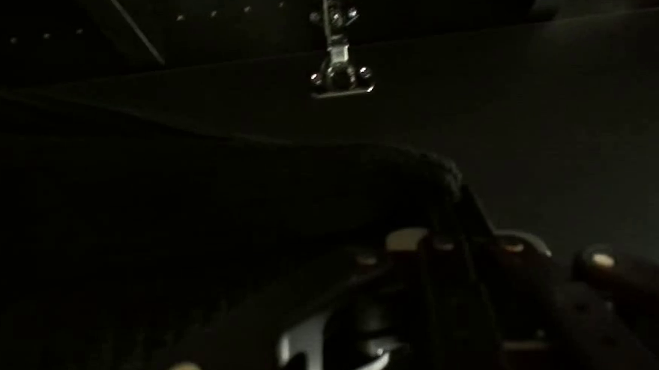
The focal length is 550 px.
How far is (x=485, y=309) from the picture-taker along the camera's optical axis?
0.317ft

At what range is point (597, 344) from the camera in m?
0.087

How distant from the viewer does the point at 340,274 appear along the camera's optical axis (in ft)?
0.378

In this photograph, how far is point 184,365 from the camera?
3.56 inches

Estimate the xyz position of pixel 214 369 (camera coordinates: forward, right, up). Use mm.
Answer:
(89, -18, -29)

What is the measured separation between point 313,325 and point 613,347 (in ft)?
0.164

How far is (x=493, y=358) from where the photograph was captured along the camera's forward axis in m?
0.084

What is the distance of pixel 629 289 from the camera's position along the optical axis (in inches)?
4.35

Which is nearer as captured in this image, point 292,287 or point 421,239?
point 292,287

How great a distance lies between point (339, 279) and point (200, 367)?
0.034 m

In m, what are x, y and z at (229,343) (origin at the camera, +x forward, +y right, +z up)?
(0.095, -0.017, -0.027)

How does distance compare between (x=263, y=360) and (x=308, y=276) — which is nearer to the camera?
(x=263, y=360)

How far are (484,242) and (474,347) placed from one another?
0.049 m

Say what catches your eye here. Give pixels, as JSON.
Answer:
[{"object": "black cloth", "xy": [183, 196]}, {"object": "shiny hinge", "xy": [339, 57]}]

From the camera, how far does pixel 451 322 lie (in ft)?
0.306

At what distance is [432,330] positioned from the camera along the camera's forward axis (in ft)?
0.300

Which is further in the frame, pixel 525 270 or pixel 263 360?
pixel 525 270

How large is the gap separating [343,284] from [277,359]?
2.3 centimetres
